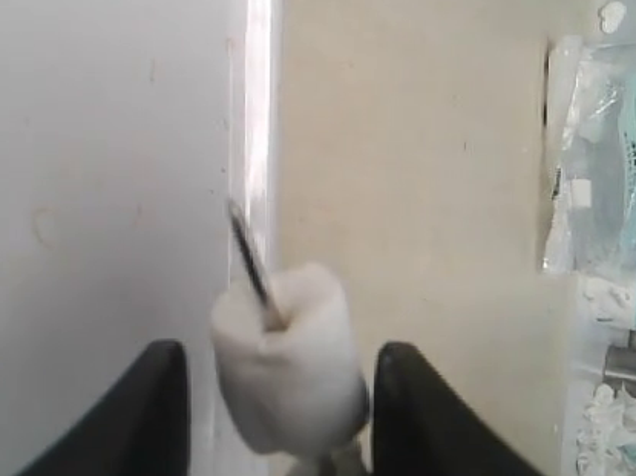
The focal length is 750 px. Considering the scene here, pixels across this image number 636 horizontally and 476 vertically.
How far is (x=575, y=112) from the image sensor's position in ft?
2.063

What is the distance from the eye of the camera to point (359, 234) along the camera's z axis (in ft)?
1.159

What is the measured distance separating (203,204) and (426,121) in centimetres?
20.0

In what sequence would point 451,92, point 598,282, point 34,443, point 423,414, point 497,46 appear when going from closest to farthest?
point 423,414 → point 34,443 → point 451,92 → point 497,46 → point 598,282

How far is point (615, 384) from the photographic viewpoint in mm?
958

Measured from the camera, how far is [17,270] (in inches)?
7.35

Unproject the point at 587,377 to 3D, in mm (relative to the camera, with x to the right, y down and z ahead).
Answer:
(300, 154, 878)

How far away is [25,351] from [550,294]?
57.4 centimetres

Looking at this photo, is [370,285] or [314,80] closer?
[314,80]

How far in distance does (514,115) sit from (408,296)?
8.25 inches

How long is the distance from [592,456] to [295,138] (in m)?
0.729

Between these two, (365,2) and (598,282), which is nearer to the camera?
(365,2)

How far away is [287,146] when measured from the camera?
29.2 cm

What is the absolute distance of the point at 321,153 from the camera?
31.5 cm

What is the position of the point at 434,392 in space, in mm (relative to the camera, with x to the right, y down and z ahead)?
(15, 20, 101)

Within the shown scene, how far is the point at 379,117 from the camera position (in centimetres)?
36.1

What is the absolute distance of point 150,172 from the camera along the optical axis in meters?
0.224

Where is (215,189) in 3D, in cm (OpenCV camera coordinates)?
(-3.5, -1.6, 25.1)

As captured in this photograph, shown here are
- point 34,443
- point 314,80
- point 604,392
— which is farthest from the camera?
point 604,392

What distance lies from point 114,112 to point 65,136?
0.062 feet

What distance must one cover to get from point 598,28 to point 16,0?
26.71 inches

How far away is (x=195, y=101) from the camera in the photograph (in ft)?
0.781

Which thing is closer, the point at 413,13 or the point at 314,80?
the point at 314,80
